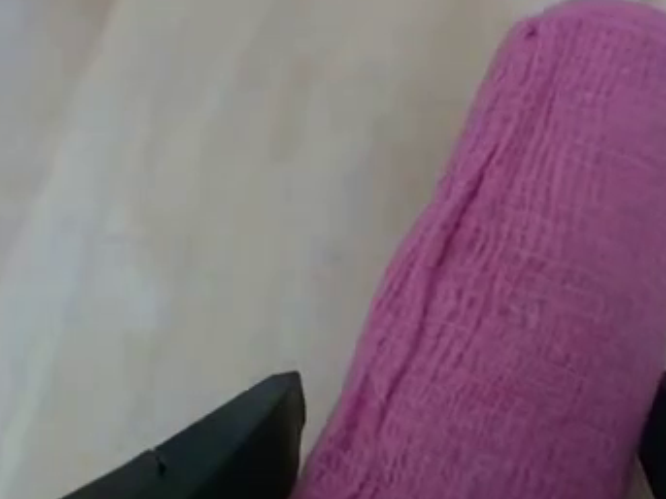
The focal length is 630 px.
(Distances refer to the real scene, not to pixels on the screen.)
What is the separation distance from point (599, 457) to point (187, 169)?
0.110 m

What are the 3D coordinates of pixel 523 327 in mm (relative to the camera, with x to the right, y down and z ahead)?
(26, 11, 83)

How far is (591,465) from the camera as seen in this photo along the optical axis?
80mm

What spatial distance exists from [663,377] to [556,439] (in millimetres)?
26

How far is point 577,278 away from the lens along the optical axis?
0.280 ft

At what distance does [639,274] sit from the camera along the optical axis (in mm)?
88

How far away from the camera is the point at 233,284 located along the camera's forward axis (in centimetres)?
13.5

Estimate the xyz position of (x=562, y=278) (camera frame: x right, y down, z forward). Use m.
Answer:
(0.032, 0.004, 0.085)

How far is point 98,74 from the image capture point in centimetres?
17.4

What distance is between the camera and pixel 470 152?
97mm

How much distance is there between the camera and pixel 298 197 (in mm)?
140

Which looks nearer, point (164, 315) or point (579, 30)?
point (579, 30)

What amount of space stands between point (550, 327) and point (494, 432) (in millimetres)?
16

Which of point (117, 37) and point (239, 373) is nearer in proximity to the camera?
point (239, 373)

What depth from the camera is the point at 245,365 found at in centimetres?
12.6

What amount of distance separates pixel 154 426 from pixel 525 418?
77 mm

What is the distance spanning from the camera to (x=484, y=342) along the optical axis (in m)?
0.083

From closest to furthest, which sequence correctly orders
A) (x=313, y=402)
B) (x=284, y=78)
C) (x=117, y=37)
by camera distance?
(x=313, y=402), (x=284, y=78), (x=117, y=37)

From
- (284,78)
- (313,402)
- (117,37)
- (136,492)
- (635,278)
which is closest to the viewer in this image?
(136,492)

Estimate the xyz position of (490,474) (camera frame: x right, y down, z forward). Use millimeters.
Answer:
(20, 29, 78)

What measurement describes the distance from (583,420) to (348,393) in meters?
0.033

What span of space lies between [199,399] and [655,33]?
0.105 meters

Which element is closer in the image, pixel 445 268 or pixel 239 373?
pixel 445 268
